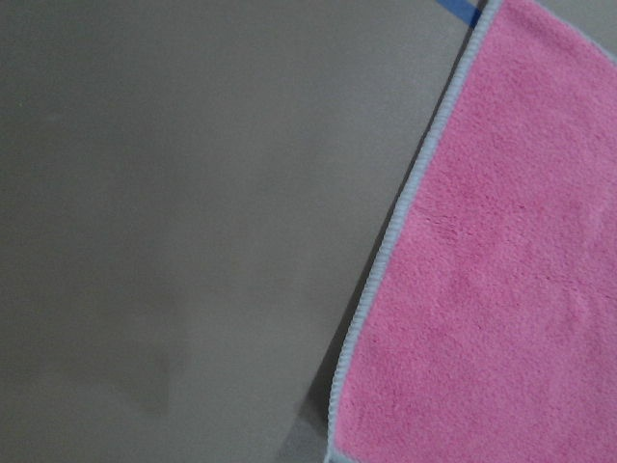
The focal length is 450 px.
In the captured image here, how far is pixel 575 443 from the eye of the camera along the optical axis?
0.233 m

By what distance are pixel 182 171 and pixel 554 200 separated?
0.186m

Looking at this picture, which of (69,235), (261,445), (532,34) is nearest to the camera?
(69,235)

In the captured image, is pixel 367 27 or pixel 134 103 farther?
pixel 367 27

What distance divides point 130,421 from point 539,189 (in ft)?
0.717

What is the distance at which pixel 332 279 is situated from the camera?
0.654ft

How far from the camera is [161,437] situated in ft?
0.592

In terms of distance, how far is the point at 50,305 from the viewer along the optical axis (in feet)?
0.557

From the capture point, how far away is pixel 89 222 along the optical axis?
0.173 metres

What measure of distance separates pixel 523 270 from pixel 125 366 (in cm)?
19.1

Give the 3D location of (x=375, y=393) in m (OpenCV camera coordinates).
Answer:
(0.031, 0.074, 0.206)

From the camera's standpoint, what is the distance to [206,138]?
0.185 meters

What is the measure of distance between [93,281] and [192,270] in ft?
0.122

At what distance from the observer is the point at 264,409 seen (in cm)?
19.2

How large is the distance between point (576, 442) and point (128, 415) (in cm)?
22.2

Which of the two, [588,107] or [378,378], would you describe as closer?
[378,378]

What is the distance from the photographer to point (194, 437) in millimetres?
184

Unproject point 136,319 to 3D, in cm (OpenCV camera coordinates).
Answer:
(-6.8, 3.4, 17.8)

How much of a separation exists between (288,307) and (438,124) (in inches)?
4.38

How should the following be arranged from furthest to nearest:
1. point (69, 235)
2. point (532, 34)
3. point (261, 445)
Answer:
point (532, 34) → point (261, 445) → point (69, 235)

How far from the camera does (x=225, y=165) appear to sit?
187 millimetres

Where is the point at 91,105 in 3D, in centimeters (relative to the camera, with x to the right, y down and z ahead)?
(-8.4, -5.0, 17.3)

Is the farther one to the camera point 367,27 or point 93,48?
point 367,27
